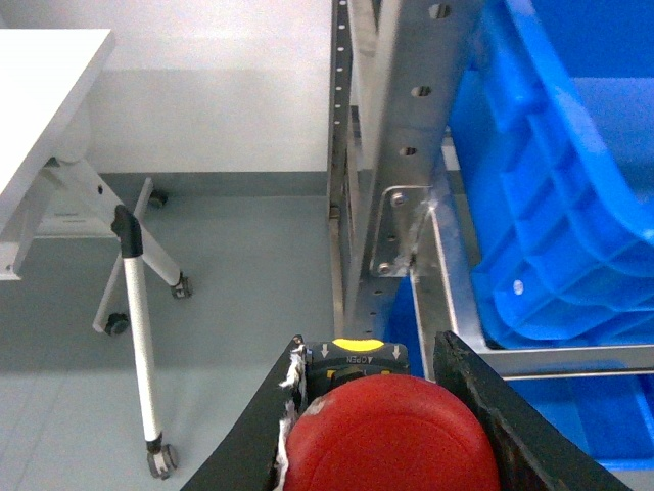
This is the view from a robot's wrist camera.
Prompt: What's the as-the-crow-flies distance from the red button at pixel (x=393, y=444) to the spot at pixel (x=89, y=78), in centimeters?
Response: 73.6 centimeters

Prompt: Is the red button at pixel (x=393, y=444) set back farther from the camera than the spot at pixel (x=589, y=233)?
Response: No

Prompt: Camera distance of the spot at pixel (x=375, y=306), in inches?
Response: 19.3 inches

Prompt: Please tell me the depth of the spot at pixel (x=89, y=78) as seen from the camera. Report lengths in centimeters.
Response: 62.0 centimeters

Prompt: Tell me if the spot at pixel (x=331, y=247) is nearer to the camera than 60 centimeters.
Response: No

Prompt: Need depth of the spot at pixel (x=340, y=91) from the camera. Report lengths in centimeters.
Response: 91.9 centimeters

